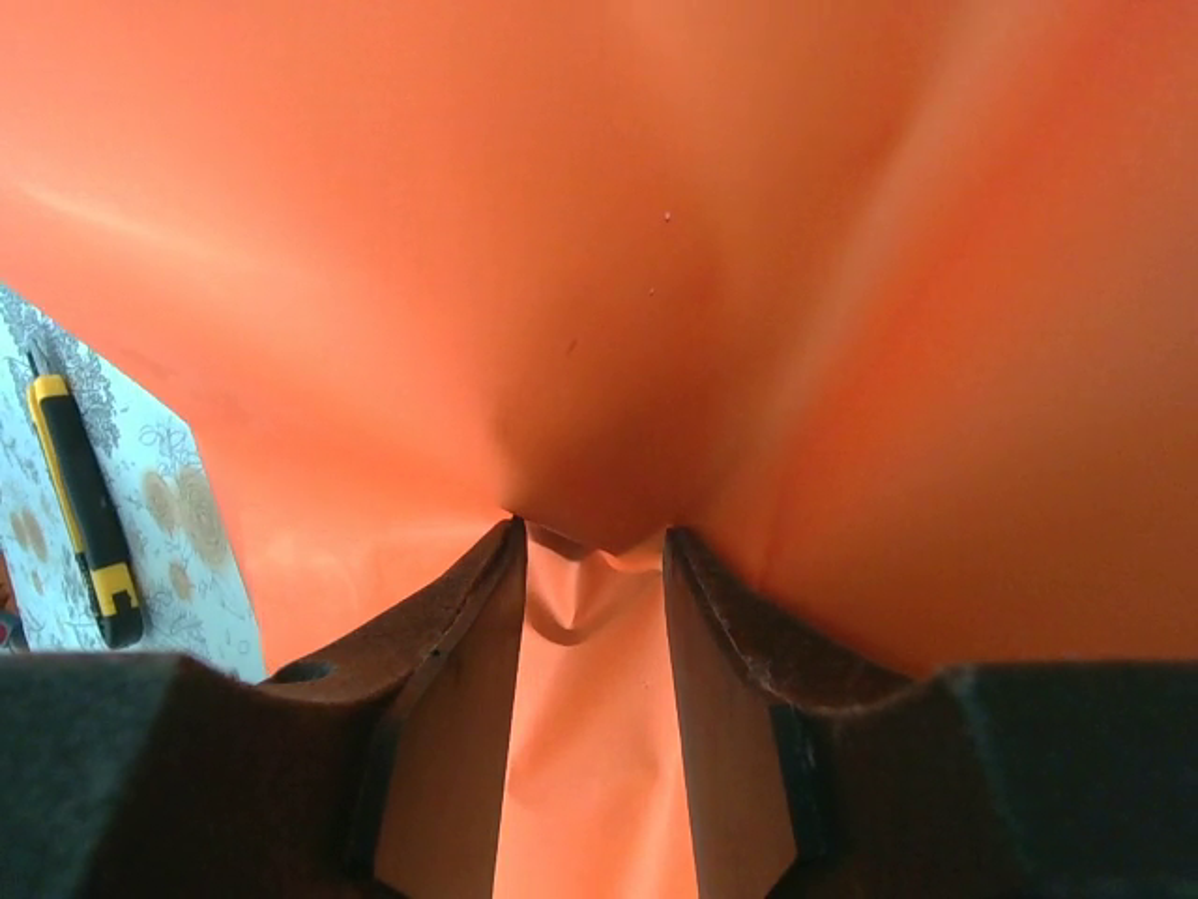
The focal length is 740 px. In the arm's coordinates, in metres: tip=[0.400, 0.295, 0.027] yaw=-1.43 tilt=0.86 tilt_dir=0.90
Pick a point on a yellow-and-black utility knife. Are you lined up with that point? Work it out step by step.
Yellow-and-black utility knife: pixel (94, 525)
Going straight down, the gripper lands at: (623, 527)
Offset right in the picture ≈ -0.318 m
Offset up in the picture ≈ -0.079 m
Picture right, in the arm's axes = (cos(yaw), sin(yaw)) = (cos(-1.43), sin(-1.43)) = (0.140, -0.990)
Picture up, in the arm's axes = (-sin(yaw), cos(yaw)) = (0.990, 0.140)
Move = offset right × picture right + offset up × picture up = -0.318 × (0.140, -0.990) + (-0.079) × (0.990, 0.140) = (-0.123, 0.304) m
Goal = tip + move = (0.400, 0.295) + (-0.123, 0.304) = (0.277, 0.599) m
Length of the move = √((-0.123)² + 0.304²) = 0.328 m
Lined up (within 0.02 m)? 0.328 ≥ 0.02, so no
